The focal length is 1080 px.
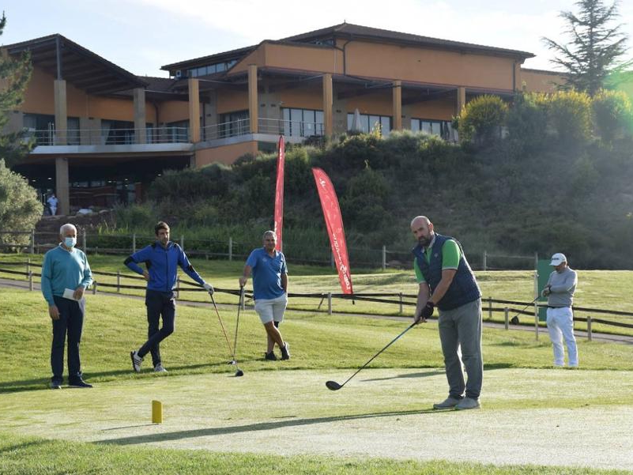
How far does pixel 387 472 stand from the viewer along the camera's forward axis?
6.92 meters

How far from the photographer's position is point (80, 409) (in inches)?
446

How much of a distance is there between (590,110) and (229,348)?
160ft

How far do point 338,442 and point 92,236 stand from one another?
136 ft

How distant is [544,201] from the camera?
186ft

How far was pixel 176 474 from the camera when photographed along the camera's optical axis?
23.8ft

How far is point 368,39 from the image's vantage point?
64.9 metres

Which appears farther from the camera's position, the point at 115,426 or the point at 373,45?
the point at 373,45

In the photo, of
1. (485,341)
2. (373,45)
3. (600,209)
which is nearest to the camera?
(485,341)

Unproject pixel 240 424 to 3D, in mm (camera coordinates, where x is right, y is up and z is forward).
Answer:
(-674, -1664, 9570)

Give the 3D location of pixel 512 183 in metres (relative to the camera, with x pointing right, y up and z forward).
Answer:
(10.62, 2.91, 58.38)

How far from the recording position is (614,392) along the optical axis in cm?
1231

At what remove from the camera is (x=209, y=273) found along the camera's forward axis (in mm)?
41592

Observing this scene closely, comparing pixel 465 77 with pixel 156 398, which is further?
pixel 465 77

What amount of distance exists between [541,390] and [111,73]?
55039 millimetres

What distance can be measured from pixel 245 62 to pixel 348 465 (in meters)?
56.1

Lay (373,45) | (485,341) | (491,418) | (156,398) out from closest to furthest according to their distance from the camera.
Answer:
(491,418) < (156,398) < (485,341) < (373,45)

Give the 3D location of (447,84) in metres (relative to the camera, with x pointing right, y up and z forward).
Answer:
(8.43, 9.85, 69.19)

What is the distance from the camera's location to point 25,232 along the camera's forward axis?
4509 cm

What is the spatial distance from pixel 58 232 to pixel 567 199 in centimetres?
2601

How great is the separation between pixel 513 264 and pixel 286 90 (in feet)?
77.8

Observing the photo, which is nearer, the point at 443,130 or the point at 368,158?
the point at 368,158

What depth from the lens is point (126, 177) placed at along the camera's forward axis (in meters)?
68.7
